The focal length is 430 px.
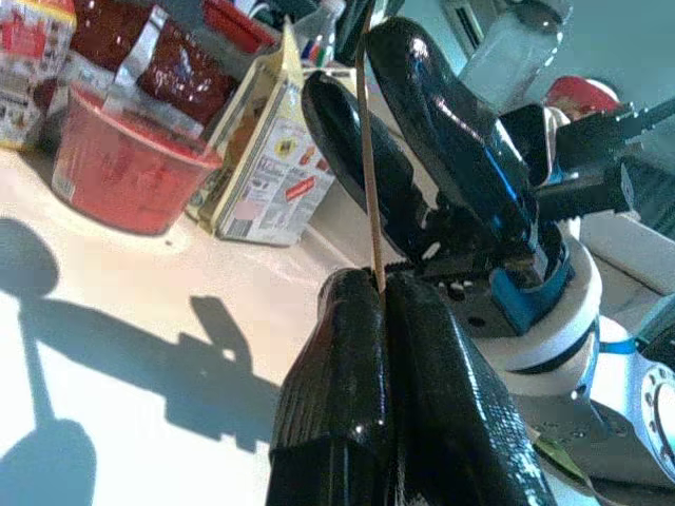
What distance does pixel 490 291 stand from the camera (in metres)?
0.126

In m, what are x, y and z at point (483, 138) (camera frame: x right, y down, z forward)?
(0.035, -0.028, 0.105)

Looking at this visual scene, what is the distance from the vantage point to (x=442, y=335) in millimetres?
70

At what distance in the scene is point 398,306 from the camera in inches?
3.19

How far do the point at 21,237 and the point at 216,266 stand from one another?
14.9 cm

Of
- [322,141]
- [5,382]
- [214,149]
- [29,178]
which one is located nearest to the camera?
[322,141]

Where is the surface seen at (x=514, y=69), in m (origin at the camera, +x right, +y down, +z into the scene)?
(0.223, -0.238, 0.552)

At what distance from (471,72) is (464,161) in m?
0.527

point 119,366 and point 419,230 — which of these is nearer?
point 419,230

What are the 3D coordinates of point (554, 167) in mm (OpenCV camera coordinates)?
(85, -34, 170)

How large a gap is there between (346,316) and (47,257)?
9.86 inches

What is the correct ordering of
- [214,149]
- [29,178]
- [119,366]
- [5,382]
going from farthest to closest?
[214,149] → [29,178] → [119,366] → [5,382]

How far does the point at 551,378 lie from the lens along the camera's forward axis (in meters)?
0.168

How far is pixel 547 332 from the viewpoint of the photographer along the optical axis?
0.143 meters

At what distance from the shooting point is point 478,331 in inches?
5.92

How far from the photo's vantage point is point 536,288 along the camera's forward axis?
136 millimetres

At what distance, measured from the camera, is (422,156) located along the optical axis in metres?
0.109

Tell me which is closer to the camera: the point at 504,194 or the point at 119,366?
the point at 504,194

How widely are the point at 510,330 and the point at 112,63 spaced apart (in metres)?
0.376

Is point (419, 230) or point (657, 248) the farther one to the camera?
point (657, 248)

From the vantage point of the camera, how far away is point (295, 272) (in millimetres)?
481

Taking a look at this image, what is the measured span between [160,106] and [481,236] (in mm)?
362

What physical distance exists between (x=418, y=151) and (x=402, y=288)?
4.1 cm
